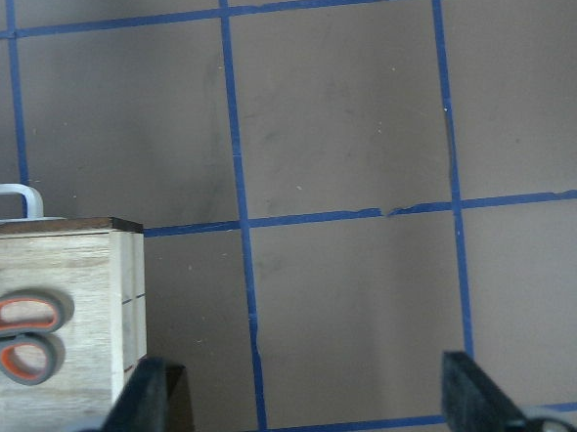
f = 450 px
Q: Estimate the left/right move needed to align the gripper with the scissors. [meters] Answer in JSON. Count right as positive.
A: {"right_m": -0.242}
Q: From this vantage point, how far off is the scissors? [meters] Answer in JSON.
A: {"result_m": 0.394}
